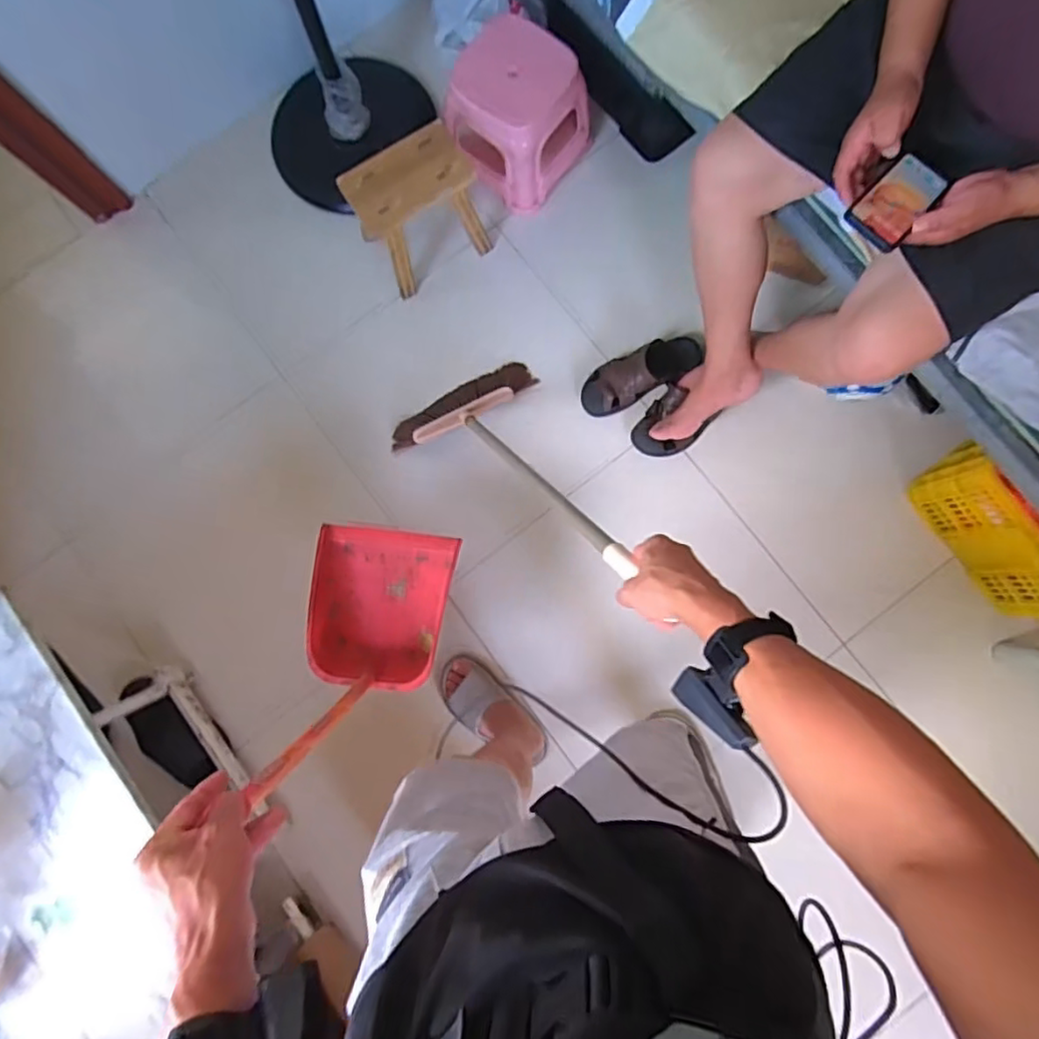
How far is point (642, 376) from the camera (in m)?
1.300
